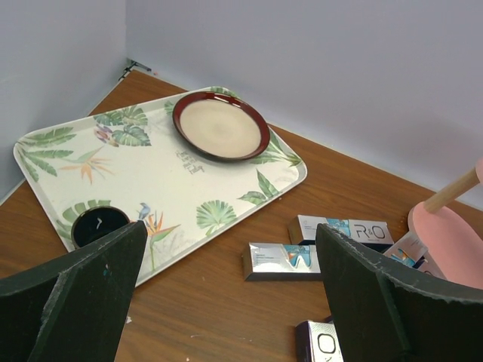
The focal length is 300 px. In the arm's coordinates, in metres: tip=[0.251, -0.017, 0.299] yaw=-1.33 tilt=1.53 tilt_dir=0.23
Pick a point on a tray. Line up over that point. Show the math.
Tray: pixel (123, 158)
Where the gripper would land: (169, 346)
Offset right in the image ~ -0.120 m
Offset up in the image ~ 0.277 m
Image right, in the arm's axes = (cos(yaw), sin(yaw)) = (cos(-1.33), sin(-1.33)) = (0.238, -0.971)
Image up, in the arm's axes = (-sin(yaw), cos(yaw)) = (0.971, 0.238)
Move = offset right * image right + offset up * image up = -0.120 * (0.238, -0.971) + 0.277 * (0.971, 0.238) = (0.240, 0.182) m
Goal = tip + move = (0.251, -0.017) + (0.240, 0.182) = (0.491, 0.165) m
Length of the move = sqrt(0.240**2 + 0.182**2) = 0.301 m
Lined up before moving (within 0.02 m)? 0.301 >= 0.02, so no
